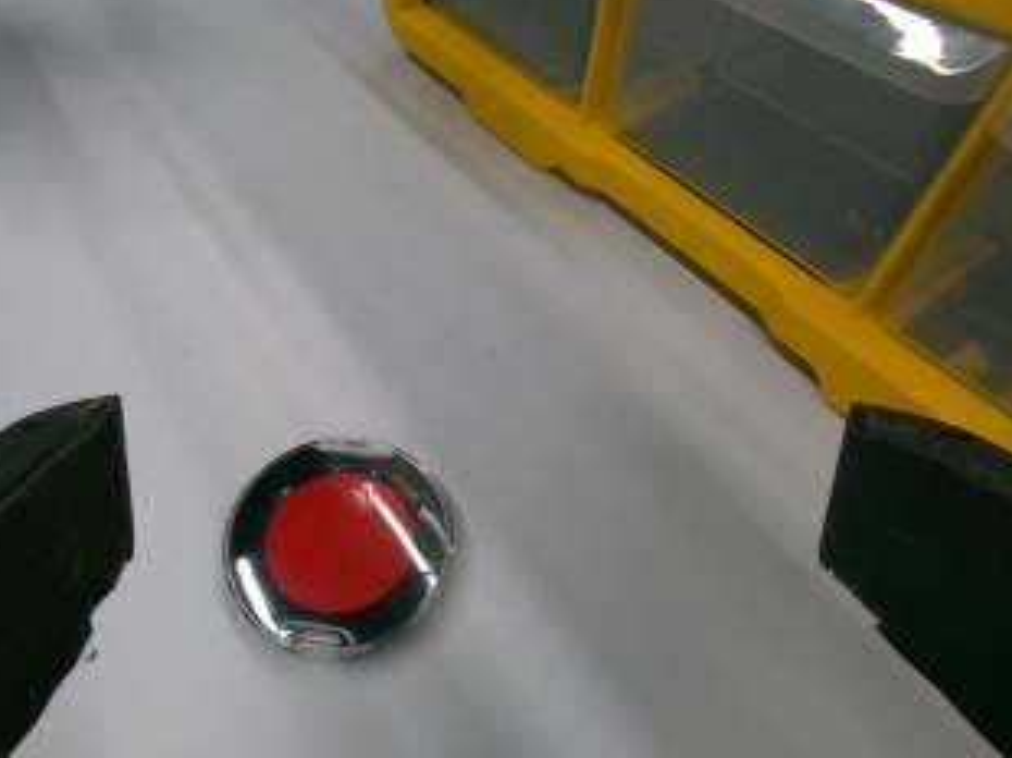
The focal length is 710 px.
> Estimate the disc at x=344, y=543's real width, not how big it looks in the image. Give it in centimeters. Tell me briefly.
The disc at x=344, y=543 is roughly 6.2 centimeters across.
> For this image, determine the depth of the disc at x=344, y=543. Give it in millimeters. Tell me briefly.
The disc at x=344, y=543 has a depth from the camera of 191 millimeters.
